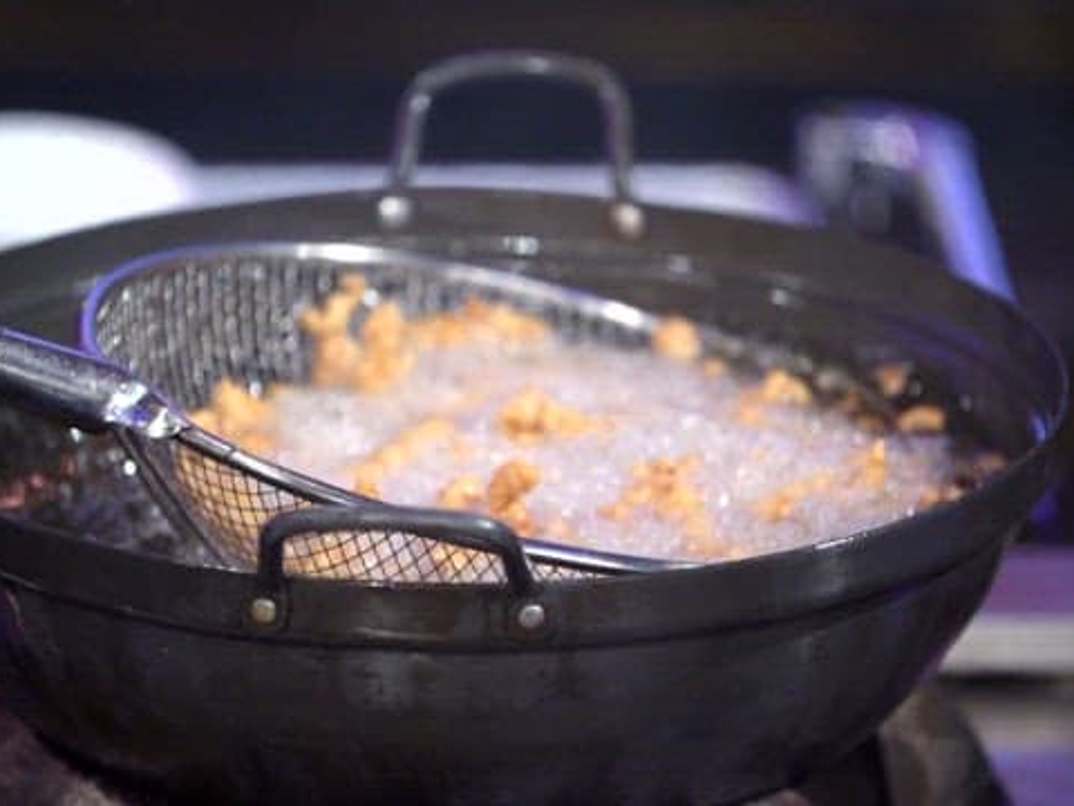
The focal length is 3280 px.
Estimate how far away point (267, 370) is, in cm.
114.6
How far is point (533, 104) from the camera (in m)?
2.193
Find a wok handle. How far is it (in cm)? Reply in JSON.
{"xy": [394, 522], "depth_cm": 87.6}
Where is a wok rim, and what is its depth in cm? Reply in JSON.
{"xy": [502, 601], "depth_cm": 89.5}
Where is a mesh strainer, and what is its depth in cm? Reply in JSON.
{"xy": [269, 348], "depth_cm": 114.2}
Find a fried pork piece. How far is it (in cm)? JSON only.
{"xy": [352, 350], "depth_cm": 113.4}
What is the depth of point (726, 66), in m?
2.133
